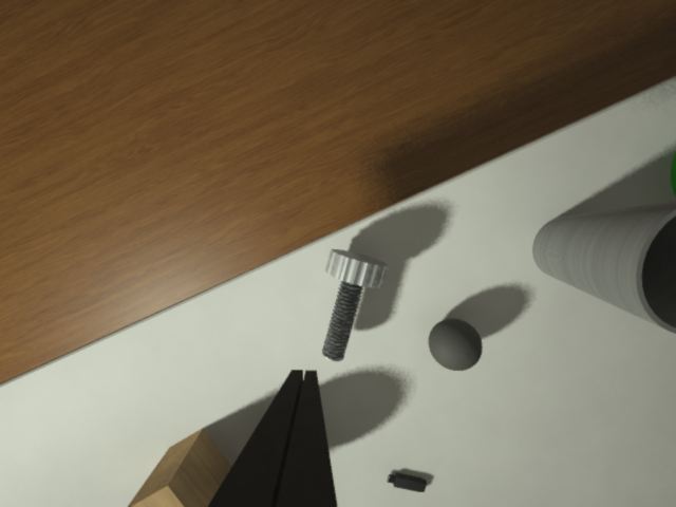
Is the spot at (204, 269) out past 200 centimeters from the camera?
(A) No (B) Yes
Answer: A
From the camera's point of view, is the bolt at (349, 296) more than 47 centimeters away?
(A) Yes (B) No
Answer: B
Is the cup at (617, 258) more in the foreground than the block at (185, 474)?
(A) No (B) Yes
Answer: B
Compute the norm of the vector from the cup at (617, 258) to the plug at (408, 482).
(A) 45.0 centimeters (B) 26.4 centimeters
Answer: B
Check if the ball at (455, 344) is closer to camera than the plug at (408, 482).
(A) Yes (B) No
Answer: A
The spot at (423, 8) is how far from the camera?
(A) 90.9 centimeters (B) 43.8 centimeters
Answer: A
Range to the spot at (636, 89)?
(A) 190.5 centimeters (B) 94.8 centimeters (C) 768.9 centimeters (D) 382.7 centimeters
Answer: B
